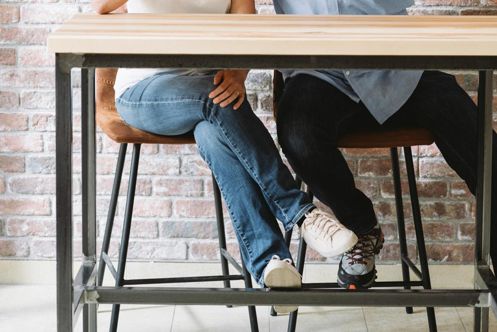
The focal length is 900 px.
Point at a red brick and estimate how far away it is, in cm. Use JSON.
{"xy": [157, 250], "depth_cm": 376.6}
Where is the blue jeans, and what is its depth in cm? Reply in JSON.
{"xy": [224, 157], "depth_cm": 273.3}
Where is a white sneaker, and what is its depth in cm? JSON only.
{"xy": [326, 234], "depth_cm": 265.4}
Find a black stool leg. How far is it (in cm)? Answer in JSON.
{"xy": [400, 218], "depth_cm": 337.5}
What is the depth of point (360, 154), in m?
3.649
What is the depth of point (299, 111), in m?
2.866
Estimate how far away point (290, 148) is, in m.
2.866
